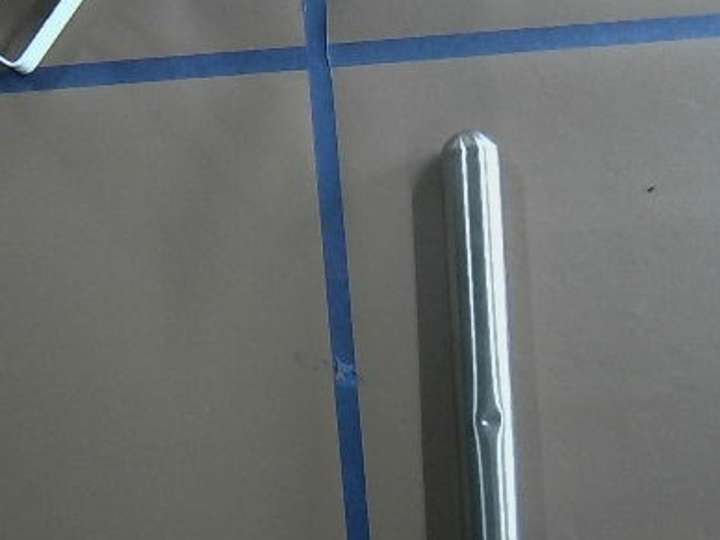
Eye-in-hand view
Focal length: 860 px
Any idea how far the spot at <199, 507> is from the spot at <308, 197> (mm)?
140
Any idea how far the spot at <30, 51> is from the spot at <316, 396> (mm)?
185
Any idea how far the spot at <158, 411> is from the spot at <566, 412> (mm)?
174
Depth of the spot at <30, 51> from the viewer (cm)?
35.7
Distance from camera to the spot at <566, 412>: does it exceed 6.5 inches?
Yep.
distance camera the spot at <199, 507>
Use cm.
36.3
